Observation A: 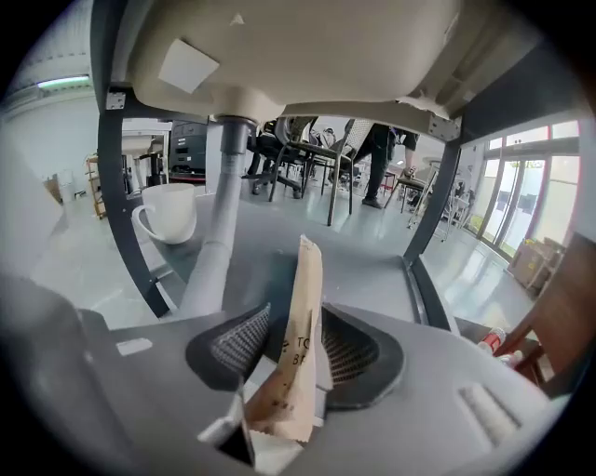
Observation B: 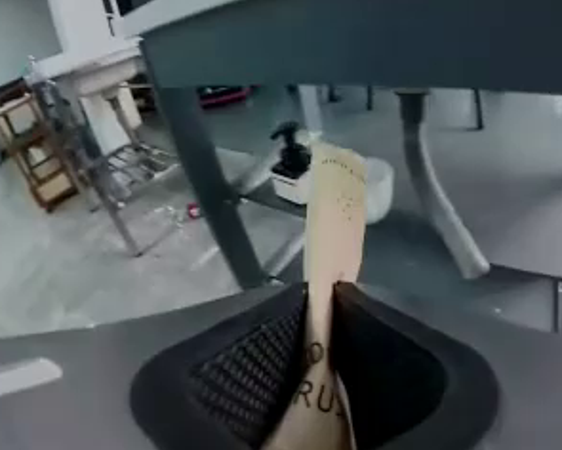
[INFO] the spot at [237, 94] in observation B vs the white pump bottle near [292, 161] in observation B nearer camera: The white pump bottle near [292, 161] in observation B.
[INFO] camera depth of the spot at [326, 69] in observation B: 0.194 metres.
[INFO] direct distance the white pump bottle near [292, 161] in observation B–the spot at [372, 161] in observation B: 0.136 metres.
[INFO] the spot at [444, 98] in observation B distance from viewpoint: 0.953 metres.
